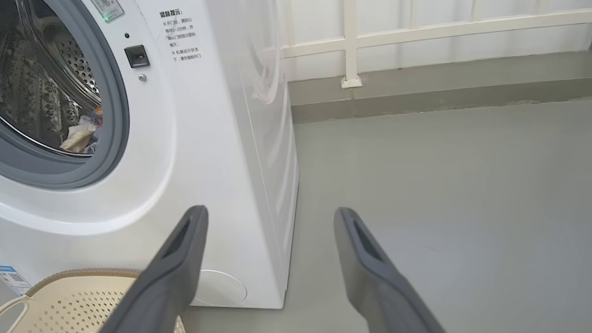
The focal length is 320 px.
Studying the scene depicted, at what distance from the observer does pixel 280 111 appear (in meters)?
0.593

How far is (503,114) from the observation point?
41.04 inches

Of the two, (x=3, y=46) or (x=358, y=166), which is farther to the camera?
(x=358, y=166)

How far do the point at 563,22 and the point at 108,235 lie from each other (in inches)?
54.76

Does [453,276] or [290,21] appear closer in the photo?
[453,276]

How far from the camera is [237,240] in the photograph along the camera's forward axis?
0.440m

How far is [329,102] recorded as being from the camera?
1099mm

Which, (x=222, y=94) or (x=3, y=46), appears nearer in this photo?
(x=222, y=94)

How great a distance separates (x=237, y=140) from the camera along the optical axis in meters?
0.350

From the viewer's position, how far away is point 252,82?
15.95 inches

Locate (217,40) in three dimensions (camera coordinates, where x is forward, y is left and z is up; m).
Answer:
(0.296, 0.075, 0.120)

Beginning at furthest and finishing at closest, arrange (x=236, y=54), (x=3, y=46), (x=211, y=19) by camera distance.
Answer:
1. (x=3, y=46)
2. (x=236, y=54)
3. (x=211, y=19)

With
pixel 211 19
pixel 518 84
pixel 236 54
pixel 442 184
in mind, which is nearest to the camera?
pixel 211 19

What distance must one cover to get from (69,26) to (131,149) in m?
0.155

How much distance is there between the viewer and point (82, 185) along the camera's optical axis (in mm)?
431

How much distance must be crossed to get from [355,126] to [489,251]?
58.8 cm

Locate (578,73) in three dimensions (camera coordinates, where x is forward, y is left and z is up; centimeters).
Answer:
(105.8, -88.5, 29.4)

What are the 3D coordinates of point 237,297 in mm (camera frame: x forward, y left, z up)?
(515, 95, -216)

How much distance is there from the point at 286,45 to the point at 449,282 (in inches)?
33.81

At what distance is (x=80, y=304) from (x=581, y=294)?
2.720 ft

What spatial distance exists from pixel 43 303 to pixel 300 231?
494 mm

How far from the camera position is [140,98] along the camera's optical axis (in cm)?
34.5

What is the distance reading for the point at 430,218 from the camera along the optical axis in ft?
2.317
